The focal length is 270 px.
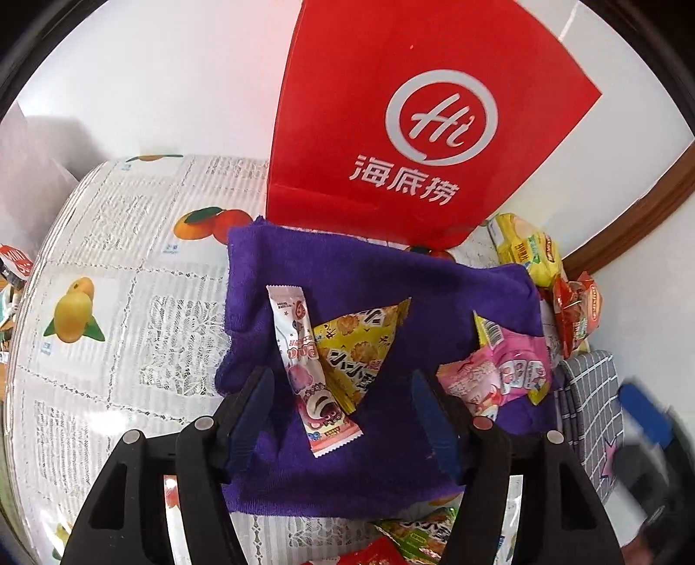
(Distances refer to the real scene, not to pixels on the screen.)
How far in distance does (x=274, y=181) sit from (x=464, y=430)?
0.219 meters

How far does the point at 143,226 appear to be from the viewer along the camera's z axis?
0.206 meters

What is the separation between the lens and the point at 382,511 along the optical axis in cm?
14.0

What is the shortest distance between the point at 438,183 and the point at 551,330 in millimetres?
311

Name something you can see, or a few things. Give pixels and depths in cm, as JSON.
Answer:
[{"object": "purple cloth", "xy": [435, 296], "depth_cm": 25.9}, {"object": "pink packets", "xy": [504, 374], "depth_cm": 19.8}, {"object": "yellow triangle snack", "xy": [361, 343], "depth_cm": 17.2}, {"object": "long pink snack", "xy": [304, 370], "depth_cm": 17.3}]

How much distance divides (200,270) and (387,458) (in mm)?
220

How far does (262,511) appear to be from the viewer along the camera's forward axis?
116 mm

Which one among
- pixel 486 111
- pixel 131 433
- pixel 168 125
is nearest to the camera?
pixel 131 433

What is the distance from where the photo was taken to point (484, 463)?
56 millimetres

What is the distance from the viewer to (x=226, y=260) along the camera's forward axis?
0.220 m

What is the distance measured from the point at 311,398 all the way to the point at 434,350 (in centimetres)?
12.8

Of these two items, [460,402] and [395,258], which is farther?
[395,258]

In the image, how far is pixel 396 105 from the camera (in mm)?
138

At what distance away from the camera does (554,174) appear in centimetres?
28.5

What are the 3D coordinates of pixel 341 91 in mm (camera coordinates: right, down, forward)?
(-1, -133, 131)

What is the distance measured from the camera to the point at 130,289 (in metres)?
0.177

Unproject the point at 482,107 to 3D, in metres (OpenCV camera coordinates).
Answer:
(0.096, -0.134, 0.129)

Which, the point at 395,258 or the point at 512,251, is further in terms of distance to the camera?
the point at 512,251
